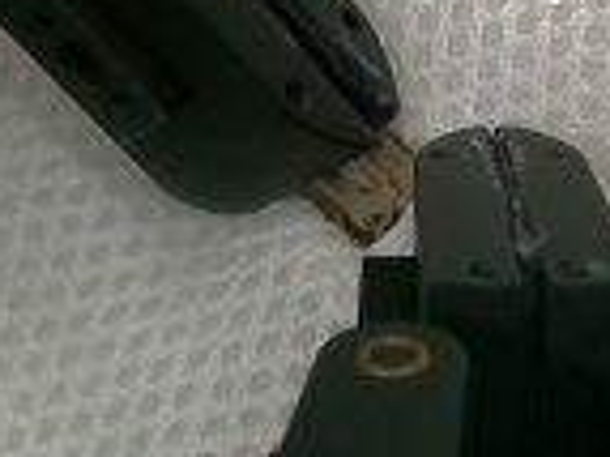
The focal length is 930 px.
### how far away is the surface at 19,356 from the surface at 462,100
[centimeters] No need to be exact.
6cm

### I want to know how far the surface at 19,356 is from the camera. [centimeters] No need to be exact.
11cm

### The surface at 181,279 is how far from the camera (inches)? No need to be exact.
4in

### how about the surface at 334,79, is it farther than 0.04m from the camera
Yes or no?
Yes

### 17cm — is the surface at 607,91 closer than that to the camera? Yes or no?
Yes

